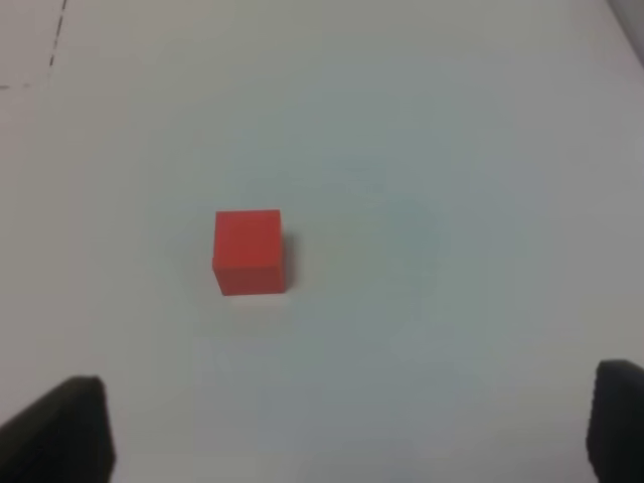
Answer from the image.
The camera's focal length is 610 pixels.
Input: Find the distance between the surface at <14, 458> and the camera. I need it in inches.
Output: It's about 3.4 in away.
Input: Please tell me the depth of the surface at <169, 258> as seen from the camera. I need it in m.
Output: Approximately 0.413 m.
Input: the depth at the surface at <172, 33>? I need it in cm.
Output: Its depth is about 54.3 cm.
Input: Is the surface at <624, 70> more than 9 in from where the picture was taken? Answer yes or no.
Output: yes
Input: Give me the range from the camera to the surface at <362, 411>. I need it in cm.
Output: The depth is 35.8 cm.
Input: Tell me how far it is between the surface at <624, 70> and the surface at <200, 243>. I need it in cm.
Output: Roughly 37.9 cm in a straight line.
